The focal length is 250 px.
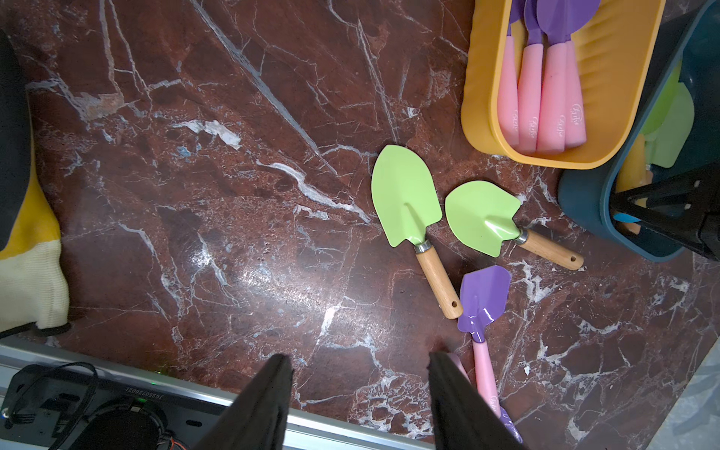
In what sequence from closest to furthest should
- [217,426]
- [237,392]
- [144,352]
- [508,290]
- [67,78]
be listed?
1. [217,426]
2. [67,78]
3. [144,352]
4. [237,392]
5. [508,290]

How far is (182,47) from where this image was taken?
0.21m

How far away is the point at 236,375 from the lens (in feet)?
0.91

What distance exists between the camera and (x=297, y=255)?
0.27m

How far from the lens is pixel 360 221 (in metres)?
0.28

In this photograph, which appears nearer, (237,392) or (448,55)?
(448,55)

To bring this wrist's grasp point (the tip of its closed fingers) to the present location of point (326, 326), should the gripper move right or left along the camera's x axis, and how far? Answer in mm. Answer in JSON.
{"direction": "left", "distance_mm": 37}

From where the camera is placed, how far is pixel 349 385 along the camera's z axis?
31.3cm

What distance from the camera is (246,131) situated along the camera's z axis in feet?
0.76

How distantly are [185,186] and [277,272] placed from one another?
0.11 metres

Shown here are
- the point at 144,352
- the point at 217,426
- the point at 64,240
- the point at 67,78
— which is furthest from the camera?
the point at 144,352

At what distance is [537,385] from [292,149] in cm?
48.0

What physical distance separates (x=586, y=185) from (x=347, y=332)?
0.31 metres

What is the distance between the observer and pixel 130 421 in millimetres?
246

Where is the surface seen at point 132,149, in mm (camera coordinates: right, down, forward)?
(-194, -59, 216)

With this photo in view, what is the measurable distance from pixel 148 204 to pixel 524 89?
1.254ft

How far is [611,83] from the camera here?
25.8 centimetres

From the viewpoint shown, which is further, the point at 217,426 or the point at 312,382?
the point at 312,382

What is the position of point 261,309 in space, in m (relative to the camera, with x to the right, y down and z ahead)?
(-0.103, 0.086, 0.269)

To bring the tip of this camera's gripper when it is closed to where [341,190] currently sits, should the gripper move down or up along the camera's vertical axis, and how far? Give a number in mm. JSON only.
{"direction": "up", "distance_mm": 83}

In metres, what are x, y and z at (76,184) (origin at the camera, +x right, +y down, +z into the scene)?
(-0.238, -0.031, 0.212)

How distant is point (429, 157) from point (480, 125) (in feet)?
0.19

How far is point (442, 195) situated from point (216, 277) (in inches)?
10.01

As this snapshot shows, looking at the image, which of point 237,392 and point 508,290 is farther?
point 508,290

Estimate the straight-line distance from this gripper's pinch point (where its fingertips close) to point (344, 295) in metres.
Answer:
0.20

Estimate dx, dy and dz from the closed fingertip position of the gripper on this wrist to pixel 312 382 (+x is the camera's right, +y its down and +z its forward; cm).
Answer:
(-5.5, 12.6, 20.5)

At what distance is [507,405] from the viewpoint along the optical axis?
0.39 m
